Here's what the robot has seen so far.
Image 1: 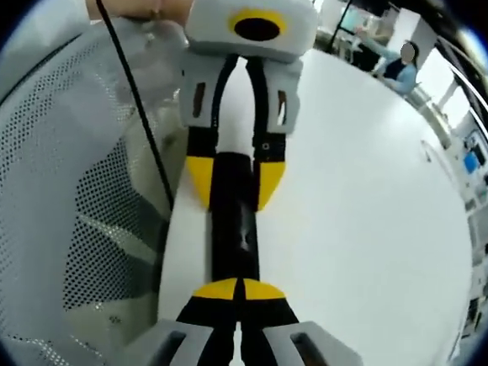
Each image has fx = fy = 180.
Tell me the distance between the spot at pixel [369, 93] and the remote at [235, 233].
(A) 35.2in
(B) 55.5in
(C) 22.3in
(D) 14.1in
C
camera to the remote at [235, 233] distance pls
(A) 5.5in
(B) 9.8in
A
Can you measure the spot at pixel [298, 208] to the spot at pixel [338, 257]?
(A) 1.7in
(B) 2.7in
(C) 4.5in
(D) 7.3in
B
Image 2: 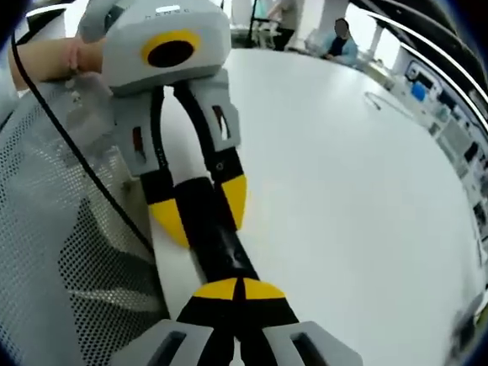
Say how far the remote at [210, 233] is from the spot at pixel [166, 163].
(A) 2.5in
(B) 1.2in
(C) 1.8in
A
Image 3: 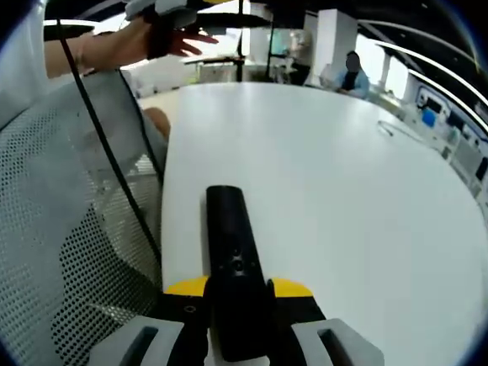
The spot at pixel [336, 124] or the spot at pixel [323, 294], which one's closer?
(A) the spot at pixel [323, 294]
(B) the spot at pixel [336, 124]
A
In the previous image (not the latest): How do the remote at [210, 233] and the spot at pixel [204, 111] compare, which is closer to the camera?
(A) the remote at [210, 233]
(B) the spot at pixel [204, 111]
B
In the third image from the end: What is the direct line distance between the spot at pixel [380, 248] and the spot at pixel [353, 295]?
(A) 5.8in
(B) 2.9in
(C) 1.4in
B
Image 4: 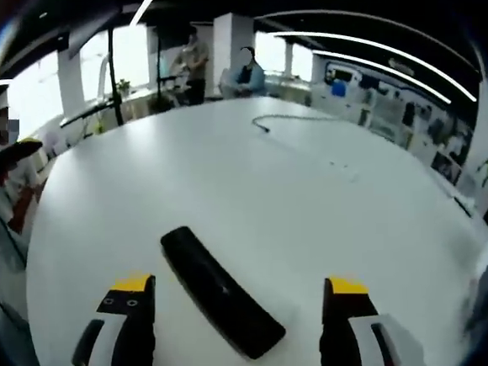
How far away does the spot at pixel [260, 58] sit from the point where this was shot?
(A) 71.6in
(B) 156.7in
B
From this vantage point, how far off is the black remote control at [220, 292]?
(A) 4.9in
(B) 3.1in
A
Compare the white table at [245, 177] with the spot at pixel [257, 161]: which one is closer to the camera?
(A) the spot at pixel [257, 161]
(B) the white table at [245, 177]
B
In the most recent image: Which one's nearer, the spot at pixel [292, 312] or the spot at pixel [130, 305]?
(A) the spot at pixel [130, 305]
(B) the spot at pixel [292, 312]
A
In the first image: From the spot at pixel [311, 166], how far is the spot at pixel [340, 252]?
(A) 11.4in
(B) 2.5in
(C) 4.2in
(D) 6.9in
C
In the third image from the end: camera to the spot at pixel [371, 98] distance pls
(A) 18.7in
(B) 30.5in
A
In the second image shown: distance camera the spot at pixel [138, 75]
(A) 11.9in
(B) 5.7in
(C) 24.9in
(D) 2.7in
D
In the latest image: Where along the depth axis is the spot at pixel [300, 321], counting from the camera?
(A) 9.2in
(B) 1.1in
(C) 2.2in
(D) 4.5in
D
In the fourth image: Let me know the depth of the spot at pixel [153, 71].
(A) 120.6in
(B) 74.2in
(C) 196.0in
A
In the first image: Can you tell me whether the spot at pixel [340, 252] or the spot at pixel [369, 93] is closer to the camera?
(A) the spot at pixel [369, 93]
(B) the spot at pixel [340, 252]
B
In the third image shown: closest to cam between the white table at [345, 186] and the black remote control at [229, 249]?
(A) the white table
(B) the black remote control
B
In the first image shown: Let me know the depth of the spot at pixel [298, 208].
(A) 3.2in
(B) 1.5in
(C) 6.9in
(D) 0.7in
C
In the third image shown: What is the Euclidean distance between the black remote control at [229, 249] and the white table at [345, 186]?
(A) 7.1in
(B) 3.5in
A
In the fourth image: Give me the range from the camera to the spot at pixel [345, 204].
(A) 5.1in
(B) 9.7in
B
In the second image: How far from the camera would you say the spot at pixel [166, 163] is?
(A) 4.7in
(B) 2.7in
A
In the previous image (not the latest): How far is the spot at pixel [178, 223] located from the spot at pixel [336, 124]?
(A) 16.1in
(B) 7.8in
A
